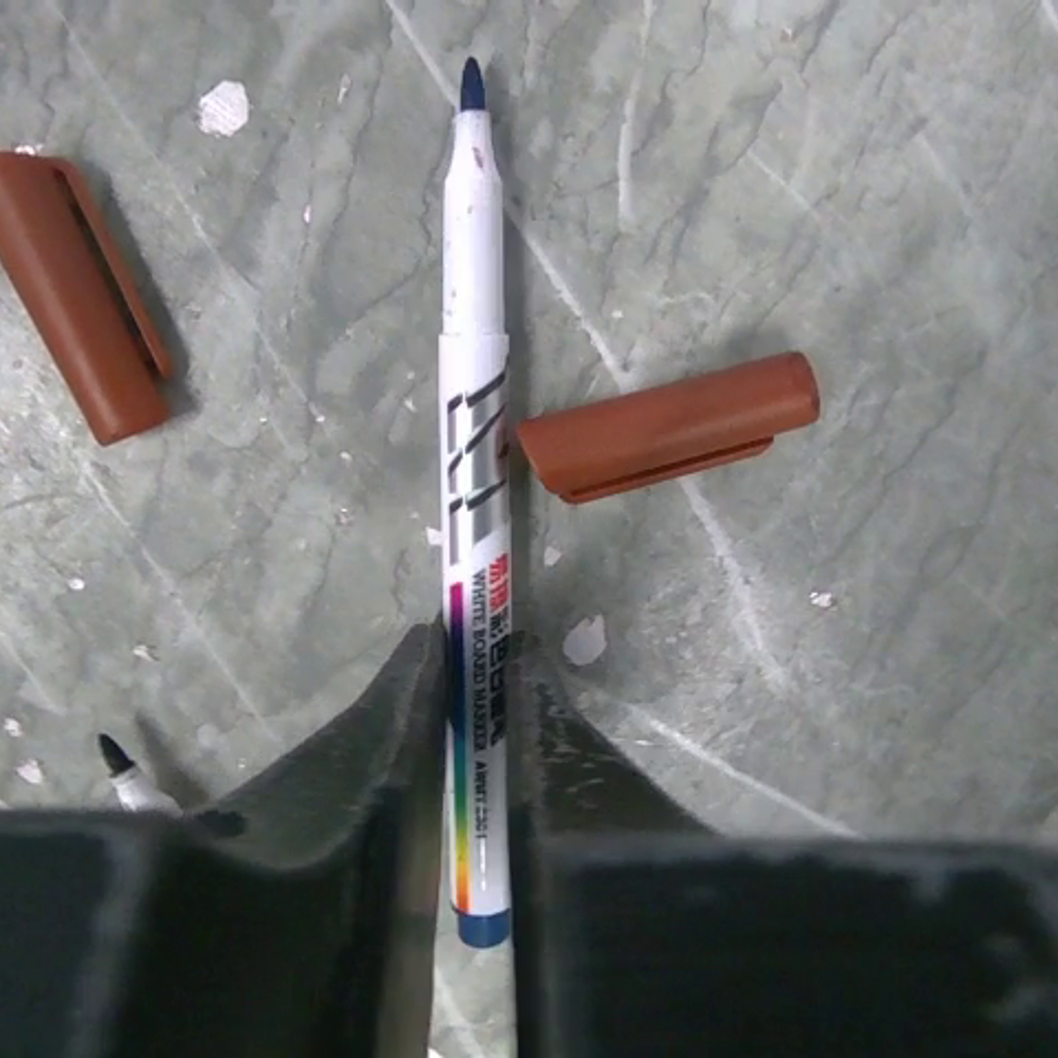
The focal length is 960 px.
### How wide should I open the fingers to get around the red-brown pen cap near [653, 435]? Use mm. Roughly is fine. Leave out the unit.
13

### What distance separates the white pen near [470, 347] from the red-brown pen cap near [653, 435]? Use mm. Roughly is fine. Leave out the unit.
28

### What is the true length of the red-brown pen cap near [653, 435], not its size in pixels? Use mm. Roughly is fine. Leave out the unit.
41

